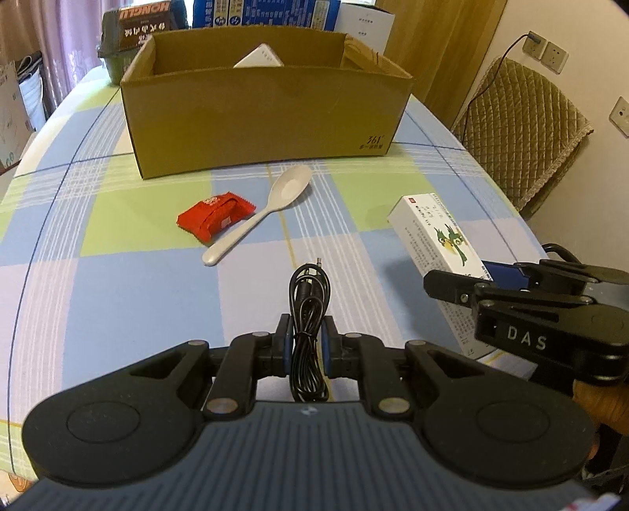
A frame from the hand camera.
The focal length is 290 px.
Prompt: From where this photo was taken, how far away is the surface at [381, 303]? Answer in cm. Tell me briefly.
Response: Measured from the camera, the surface at [381, 303] is 27.3 centimetres away.

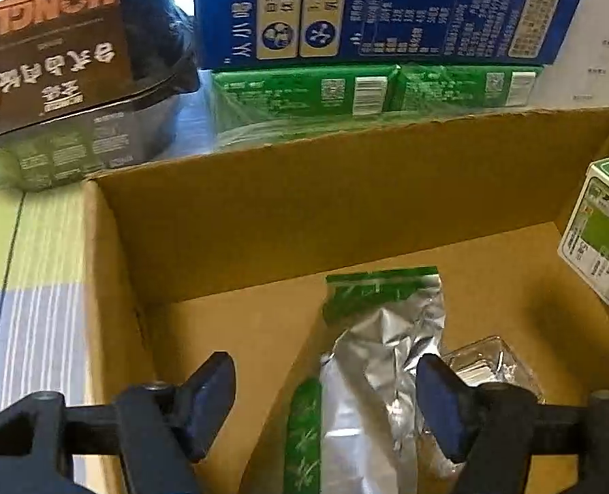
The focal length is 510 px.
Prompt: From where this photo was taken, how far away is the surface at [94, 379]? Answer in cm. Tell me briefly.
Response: Measured from the camera, the surface at [94, 379] is 17.4 centimetres away.

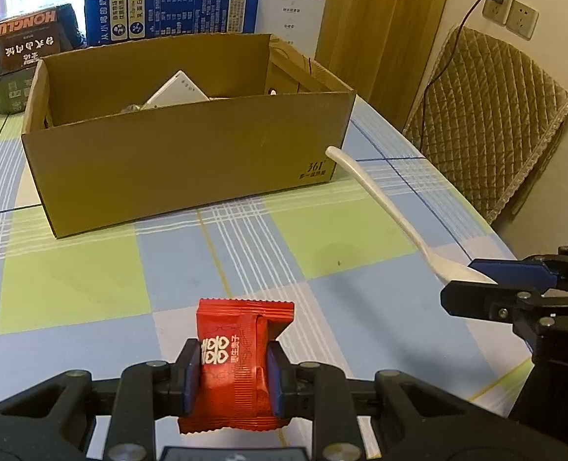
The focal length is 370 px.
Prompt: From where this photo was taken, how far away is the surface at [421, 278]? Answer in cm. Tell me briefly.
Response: Measured from the camera, the surface at [421, 278] is 40.0 centimetres away.

